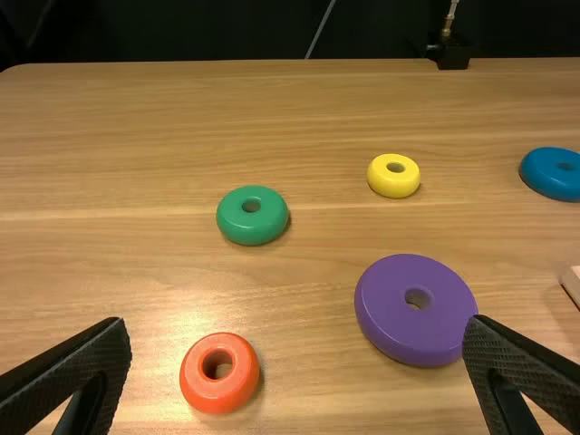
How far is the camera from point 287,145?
0.385 metres

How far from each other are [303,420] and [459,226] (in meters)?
0.200

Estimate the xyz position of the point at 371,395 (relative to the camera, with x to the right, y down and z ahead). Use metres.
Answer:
(0.044, 0.101, 0.198)

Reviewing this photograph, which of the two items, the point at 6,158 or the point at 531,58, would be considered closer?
the point at 6,158

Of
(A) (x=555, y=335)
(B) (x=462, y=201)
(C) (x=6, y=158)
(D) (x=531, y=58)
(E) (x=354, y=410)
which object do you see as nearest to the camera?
(E) (x=354, y=410)

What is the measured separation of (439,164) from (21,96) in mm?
535

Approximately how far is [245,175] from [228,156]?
0.038 meters

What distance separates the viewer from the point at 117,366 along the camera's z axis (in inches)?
2.98

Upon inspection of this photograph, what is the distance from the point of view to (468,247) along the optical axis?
0.279 m

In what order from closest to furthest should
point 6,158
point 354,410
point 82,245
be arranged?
point 354,410 → point 82,245 → point 6,158

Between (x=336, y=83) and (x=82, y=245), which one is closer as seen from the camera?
(x=82, y=245)

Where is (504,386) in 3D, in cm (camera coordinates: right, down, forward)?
(4.1, 3.3, 6.7)

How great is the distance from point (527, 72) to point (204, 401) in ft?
2.064

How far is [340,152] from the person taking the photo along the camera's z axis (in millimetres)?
375

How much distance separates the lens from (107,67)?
1.777 ft

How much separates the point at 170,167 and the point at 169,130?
7.3 centimetres

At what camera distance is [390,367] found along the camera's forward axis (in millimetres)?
210

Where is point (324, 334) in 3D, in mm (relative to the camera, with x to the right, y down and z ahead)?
(20, 76, 225)

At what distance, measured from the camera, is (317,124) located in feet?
1.371

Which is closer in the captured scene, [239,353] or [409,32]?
[239,353]

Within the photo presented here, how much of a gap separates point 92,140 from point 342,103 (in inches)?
11.79

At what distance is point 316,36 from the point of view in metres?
0.579

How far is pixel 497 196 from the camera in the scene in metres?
0.325
